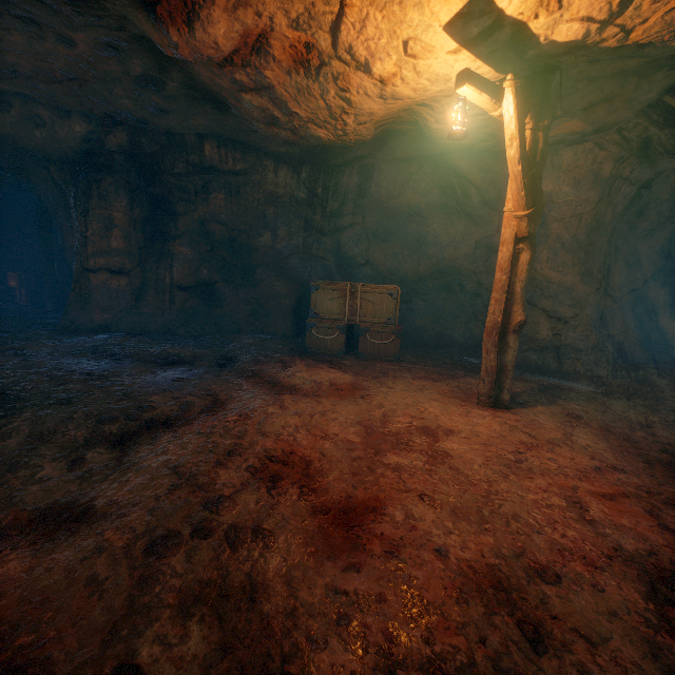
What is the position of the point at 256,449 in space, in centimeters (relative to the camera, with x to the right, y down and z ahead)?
(-76, 105, 317)

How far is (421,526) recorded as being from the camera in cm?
242

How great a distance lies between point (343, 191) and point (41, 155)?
26.1ft

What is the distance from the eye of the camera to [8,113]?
23.5ft

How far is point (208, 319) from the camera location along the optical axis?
1047 cm

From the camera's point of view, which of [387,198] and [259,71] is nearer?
[259,71]

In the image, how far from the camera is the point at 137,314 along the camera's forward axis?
361 inches

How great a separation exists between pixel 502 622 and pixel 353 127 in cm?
668

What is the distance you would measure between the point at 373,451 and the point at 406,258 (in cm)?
841

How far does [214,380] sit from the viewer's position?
18.6 ft

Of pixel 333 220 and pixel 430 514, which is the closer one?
pixel 430 514

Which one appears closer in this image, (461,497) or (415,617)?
(415,617)

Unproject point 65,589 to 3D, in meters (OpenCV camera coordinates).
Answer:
(-1.40, 1.30, 1.74)

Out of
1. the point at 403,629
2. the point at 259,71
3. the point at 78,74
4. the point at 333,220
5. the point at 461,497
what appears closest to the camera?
the point at 403,629

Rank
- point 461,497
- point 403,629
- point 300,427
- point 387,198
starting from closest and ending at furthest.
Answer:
point 403,629 → point 461,497 → point 300,427 → point 387,198

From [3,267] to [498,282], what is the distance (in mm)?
19188

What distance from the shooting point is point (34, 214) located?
1480 centimetres

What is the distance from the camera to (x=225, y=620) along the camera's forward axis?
1693mm

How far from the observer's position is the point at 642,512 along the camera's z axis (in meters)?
2.87

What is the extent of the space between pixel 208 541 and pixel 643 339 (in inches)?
676

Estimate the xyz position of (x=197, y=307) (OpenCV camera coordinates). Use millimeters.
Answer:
(-4338, -933, 10477)

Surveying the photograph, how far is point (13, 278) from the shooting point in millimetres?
13742

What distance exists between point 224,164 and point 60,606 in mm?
9440
